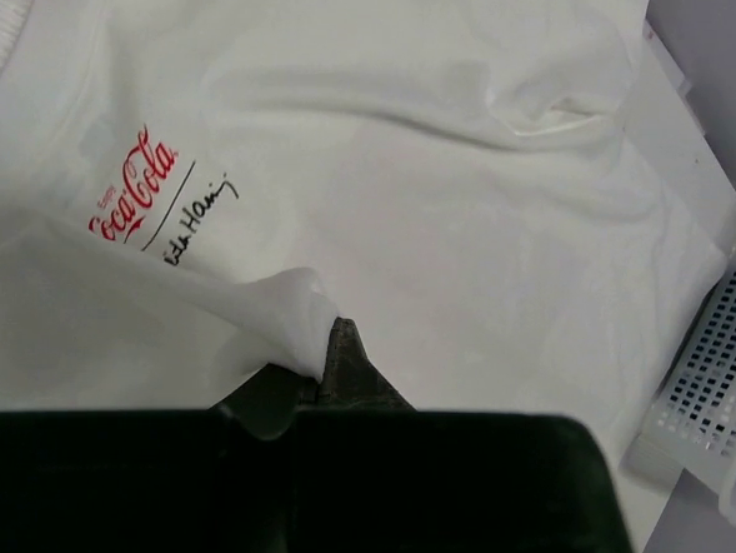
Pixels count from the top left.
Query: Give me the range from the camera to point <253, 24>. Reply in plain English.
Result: From where the picture was taken, point <253, 24> is about 245 millimeters away.
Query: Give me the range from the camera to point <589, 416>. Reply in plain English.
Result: From where the picture was taken, point <589, 416> is about 509 millimeters away.
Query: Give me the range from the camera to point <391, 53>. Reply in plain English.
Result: From where the picture was taken, point <391, 53> is about 291 millimeters away.
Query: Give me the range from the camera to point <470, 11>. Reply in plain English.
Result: From where the picture was taken, point <470, 11> is about 314 millimeters away.
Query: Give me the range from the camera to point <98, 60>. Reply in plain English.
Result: From where the picture was taken, point <98, 60> is about 213 millimeters away.
